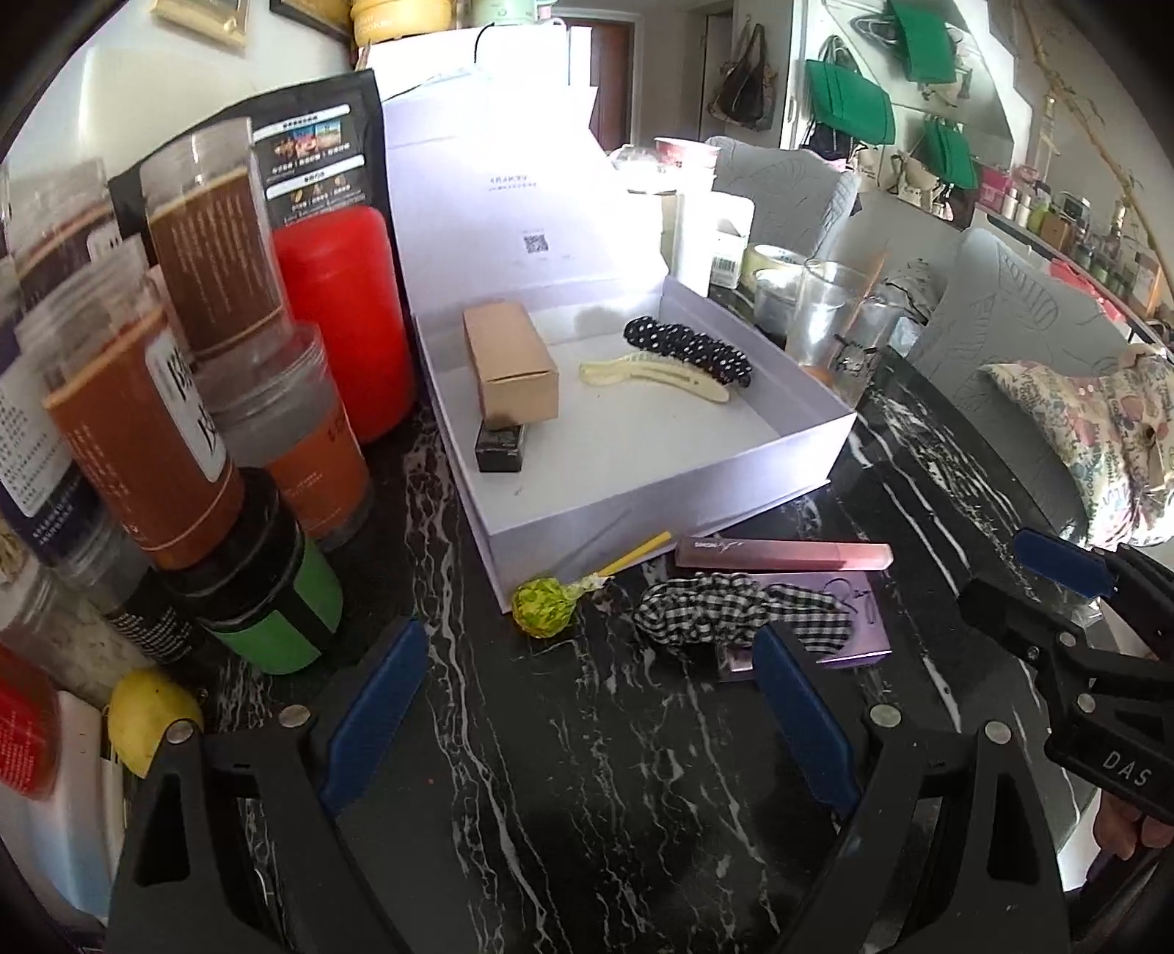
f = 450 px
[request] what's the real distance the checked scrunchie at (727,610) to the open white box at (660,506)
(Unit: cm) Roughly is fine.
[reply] About 6 centimeters.
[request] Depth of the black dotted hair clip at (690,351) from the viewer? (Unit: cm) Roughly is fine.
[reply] About 31 centimeters.
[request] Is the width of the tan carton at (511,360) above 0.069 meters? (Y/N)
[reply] N
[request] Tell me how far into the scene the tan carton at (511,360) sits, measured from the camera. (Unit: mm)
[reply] Its depth is about 250 millimeters.
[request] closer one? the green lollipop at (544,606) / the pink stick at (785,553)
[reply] The green lollipop is nearer.
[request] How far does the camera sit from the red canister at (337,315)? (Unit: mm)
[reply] 215 millimeters or so.
